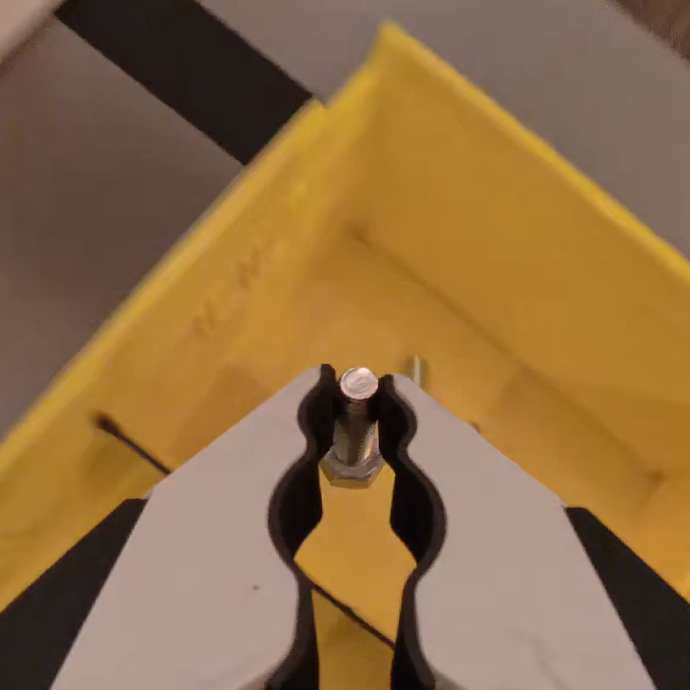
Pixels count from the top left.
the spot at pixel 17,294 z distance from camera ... 28 cm.
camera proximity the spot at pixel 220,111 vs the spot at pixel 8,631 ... The spot at pixel 8,631.
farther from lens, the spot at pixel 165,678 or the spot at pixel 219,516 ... The spot at pixel 219,516.
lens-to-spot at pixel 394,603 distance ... 26 cm.
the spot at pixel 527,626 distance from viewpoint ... 7 cm.
